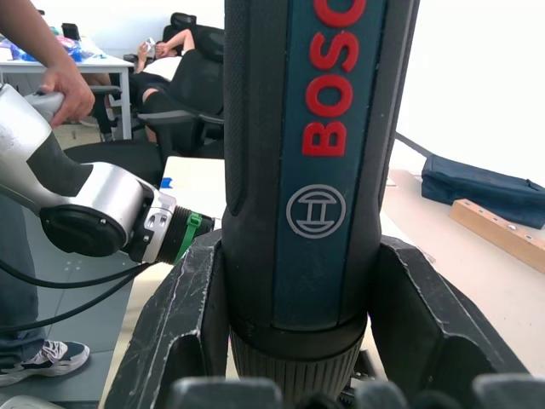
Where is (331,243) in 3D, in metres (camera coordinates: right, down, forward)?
(0.012, 0.008, 0.067)

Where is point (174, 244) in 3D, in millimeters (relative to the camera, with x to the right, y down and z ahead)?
(-88, 38, 298)

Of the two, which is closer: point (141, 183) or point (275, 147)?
point (275, 147)

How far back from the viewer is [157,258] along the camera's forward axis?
0.302 meters

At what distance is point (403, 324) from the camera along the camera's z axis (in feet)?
0.220

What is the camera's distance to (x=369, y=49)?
0.187 feet

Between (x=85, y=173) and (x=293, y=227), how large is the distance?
10.47 inches

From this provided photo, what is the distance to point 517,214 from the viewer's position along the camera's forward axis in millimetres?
632

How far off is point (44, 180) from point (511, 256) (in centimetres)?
61.9

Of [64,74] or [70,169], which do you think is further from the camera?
[64,74]

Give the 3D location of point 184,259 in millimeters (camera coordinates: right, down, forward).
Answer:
(-20, 13, 74)

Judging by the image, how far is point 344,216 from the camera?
0.066 metres

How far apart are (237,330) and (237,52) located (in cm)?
6.2

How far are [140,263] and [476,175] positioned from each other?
0.665 meters

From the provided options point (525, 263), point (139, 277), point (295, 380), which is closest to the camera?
point (295, 380)

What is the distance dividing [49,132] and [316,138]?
27.3 cm

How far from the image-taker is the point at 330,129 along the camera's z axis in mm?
60

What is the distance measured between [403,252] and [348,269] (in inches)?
0.50

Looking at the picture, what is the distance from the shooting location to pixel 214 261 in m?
0.074

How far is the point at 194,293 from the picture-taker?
6.3cm

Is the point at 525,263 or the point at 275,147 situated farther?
the point at 525,263

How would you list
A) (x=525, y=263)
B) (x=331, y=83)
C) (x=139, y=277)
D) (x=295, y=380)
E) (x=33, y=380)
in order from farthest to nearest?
(x=33, y=380) > (x=525, y=263) > (x=139, y=277) > (x=295, y=380) > (x=331, y=83)

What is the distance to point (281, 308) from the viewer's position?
2.89 inches
